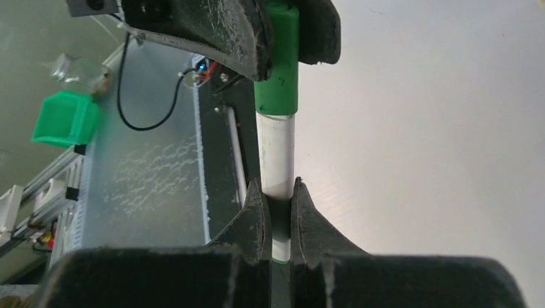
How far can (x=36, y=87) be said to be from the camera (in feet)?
3.743

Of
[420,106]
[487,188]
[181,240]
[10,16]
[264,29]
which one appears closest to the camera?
[264,29]

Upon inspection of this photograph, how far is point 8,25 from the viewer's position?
0.977m

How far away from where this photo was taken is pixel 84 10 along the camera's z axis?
0.123 meters

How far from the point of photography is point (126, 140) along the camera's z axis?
0.659 meters

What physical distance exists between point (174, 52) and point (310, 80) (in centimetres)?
38.7

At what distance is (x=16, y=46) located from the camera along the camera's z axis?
102.6 cm

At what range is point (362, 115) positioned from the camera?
34.8 cm

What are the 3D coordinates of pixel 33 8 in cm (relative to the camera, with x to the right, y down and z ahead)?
(-71.3, -43.6, 94.9)

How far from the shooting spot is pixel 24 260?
2.049m

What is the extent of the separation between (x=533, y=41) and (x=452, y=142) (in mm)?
116

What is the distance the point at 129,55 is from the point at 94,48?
27.9 centimetres

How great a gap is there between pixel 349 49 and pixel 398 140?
14.7cm

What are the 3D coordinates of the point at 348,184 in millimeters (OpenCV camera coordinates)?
(82, 32, 330)

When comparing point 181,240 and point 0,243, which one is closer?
point 181,240

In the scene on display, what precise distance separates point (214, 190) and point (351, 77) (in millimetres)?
242

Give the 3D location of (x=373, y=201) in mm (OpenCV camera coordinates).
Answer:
(102, 48, 307)

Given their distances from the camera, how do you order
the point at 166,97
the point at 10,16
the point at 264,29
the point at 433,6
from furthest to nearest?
the point at 10,16
the point at 166,97
the point at 433,6
the point at 264,29

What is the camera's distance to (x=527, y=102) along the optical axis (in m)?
0.255

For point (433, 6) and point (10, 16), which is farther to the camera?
point (10, 16)

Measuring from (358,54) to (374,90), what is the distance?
62mm

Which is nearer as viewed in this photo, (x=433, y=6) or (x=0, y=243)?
(x=433, y=6)

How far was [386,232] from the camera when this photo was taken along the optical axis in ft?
0.949
